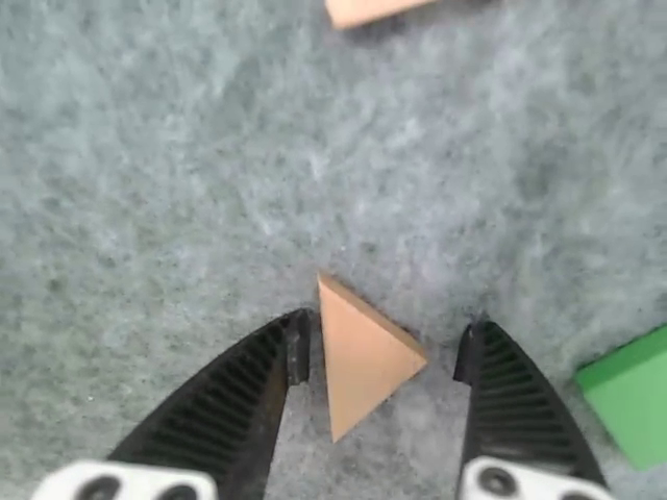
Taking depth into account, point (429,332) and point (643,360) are 5.2 centimeters apart.
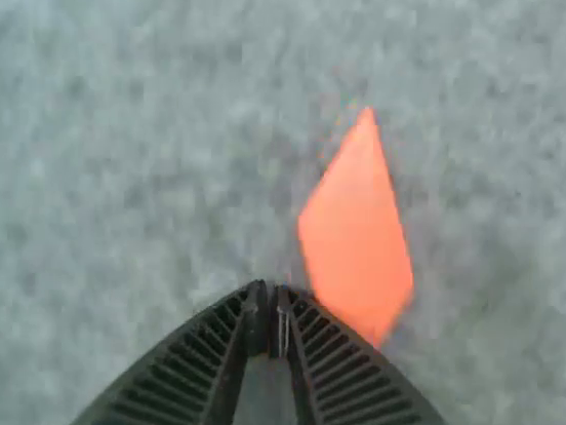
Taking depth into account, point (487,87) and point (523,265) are 4.9 centimeters apart.
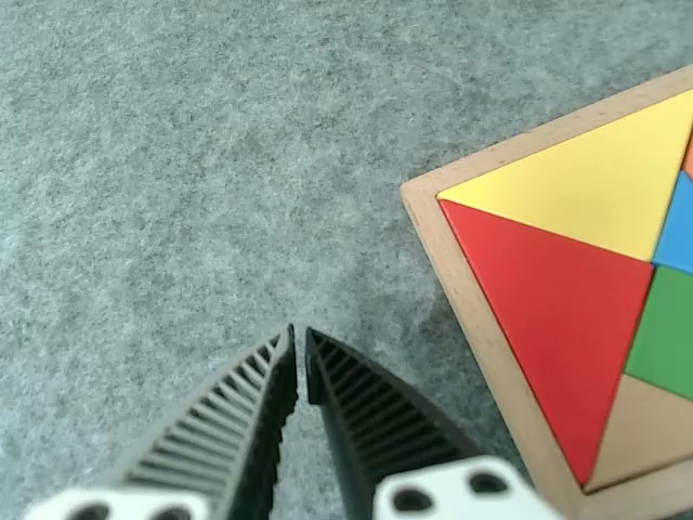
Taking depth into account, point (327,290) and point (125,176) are 10.7 centimeters apart.
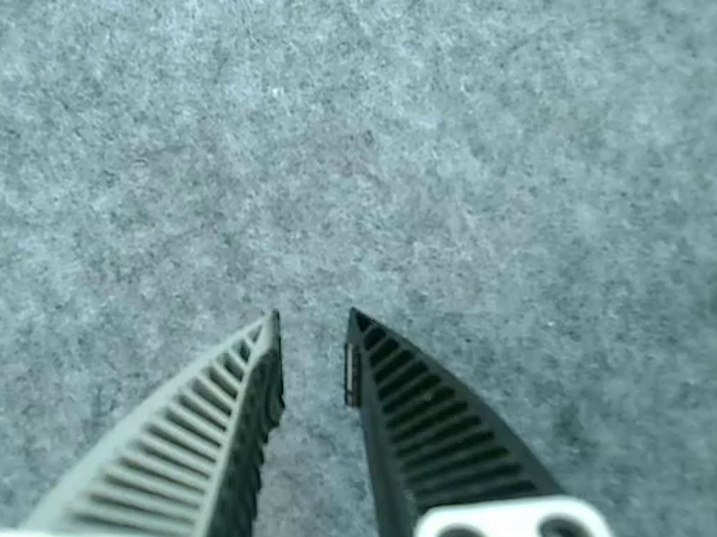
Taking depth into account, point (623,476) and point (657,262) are 4.6 centimeters apart.
